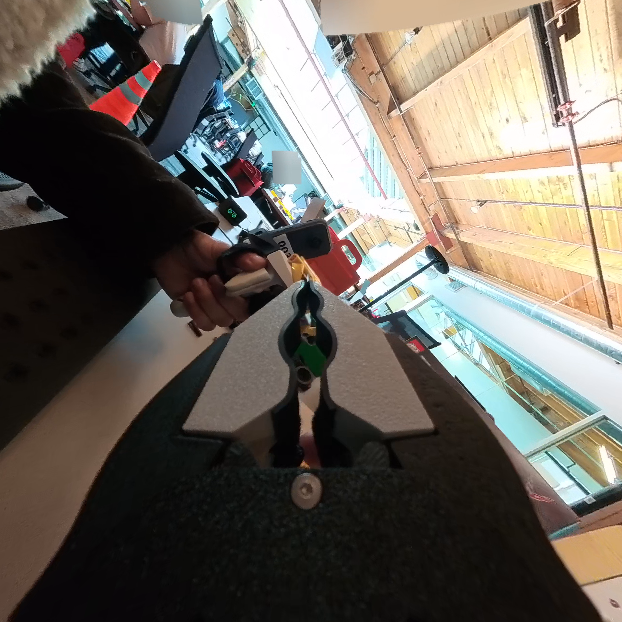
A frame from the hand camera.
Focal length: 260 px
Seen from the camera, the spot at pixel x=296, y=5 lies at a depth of 4.2m.
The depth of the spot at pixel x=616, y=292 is 3.2m.
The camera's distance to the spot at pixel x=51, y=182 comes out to 0.2m.
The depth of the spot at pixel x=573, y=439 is 3.5m.
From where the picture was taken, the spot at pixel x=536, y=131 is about 2.8m away.
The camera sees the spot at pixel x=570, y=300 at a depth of 4.0m.
